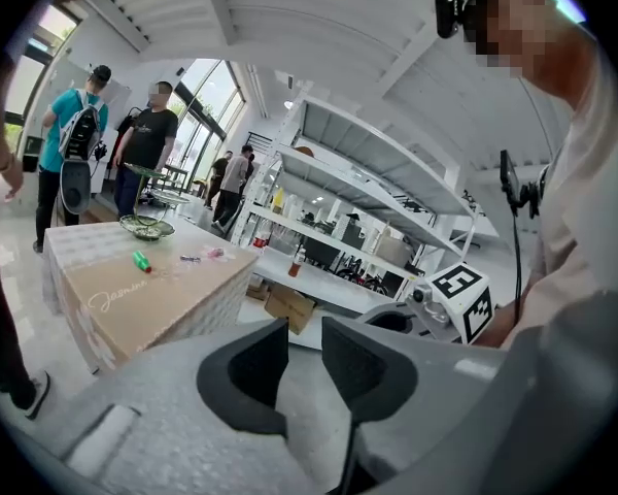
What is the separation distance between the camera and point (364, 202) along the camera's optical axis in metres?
1.352

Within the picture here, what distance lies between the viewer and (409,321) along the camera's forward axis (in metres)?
0.171

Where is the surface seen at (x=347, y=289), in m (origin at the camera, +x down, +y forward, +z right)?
(0.398, 1.433, 0.365)

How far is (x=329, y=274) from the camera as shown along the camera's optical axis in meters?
1.653

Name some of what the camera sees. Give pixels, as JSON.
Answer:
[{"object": "table", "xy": [139, 289]}]

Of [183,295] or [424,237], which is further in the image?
[424,237]

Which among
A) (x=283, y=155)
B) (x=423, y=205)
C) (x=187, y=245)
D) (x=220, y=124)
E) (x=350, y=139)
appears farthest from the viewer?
(x=220, y=124)

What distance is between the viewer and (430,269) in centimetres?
167.0

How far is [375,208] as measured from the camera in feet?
4.456

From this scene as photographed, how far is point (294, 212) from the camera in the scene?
42.13 inches

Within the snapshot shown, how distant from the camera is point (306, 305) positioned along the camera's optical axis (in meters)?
1.223

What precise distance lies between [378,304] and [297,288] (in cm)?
84.0

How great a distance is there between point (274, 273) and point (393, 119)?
2150mm

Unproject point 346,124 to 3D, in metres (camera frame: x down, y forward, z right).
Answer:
(-0.916, 0.954, 0.280)

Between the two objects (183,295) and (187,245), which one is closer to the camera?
(183,295)

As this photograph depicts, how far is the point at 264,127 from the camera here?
18.808 ft

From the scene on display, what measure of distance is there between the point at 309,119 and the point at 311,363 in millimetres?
2027

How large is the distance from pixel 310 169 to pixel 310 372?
1.551 meters
